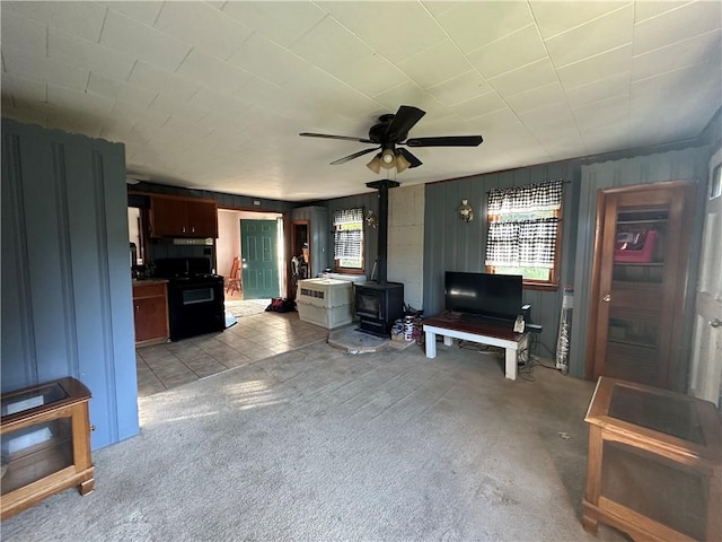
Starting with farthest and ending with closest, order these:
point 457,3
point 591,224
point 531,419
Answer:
point 591,224 → point 531,419 → point 457,3

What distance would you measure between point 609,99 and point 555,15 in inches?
44.9

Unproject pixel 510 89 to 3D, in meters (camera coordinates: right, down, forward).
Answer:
(0.96, -1.16, 1.89)

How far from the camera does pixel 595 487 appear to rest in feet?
4.79

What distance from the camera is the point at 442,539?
1.41 metres

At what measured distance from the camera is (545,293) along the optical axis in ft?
11.9

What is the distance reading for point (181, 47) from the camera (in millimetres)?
1474

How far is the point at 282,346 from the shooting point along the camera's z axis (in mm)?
4113

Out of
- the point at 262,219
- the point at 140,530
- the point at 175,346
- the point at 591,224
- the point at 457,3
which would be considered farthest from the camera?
the point at 262,219

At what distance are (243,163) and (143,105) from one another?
1.43 metres

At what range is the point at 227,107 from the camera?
2.12 meters

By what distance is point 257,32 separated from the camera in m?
1.37

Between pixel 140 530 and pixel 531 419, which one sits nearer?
pixel 140 530

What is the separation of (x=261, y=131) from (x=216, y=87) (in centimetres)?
70

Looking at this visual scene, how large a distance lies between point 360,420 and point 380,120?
237 cm

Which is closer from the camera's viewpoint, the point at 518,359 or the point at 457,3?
the point at 457,3

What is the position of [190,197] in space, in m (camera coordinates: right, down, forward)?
(-2.85, -1.23, 4.91)

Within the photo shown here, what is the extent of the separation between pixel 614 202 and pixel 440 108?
6.97 feet

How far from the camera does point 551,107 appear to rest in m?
2.13

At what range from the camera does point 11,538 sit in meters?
1.41

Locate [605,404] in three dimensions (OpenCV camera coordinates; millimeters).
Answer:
(1304, 714, 1574)

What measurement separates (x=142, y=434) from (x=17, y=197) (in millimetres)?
1775

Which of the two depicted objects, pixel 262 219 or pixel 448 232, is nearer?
pixel 448 232
